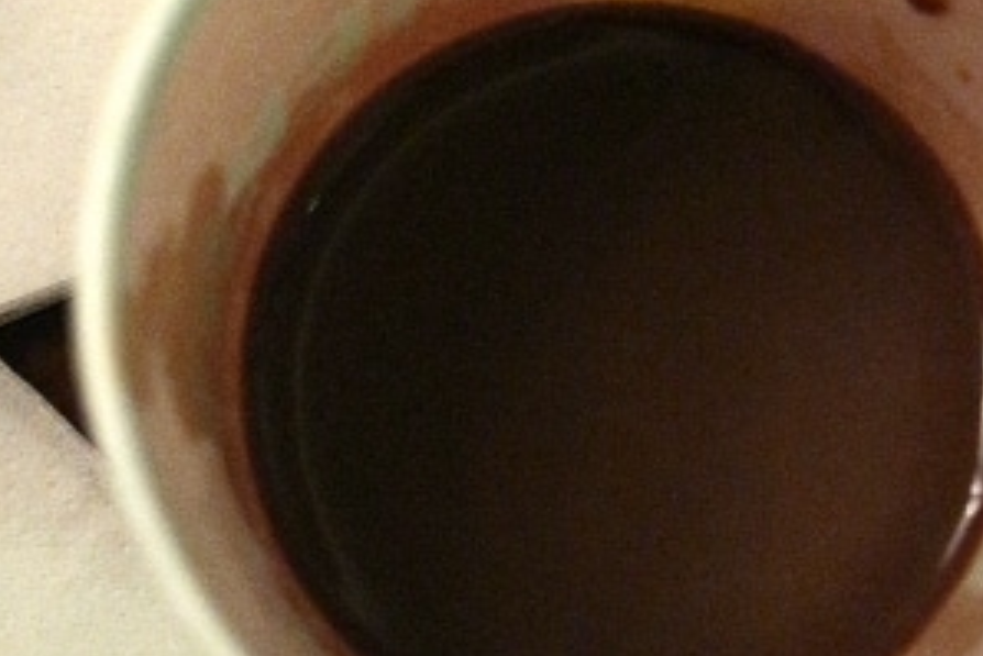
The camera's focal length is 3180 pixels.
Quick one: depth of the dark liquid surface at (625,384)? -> 242 millimeters.
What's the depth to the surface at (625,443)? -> 241 millimeters.
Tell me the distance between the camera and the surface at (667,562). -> 240 millimeters.
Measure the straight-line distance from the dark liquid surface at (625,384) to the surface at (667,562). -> 14 millimeters.
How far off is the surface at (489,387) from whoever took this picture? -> 245 millimeters.
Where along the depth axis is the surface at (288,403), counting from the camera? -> 244 millimeters.
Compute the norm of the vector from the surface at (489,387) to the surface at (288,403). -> 16 millimeters.
